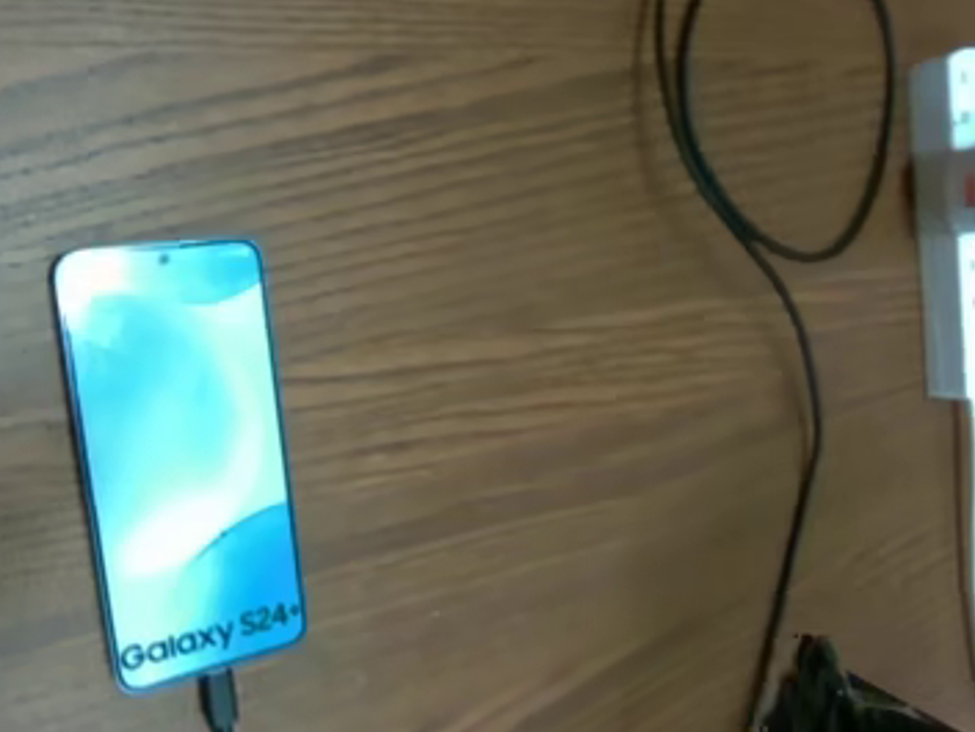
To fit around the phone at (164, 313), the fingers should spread 7 centimetres.
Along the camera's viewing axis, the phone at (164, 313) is 32 centimetres out.
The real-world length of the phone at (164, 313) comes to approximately 16 centimetres.
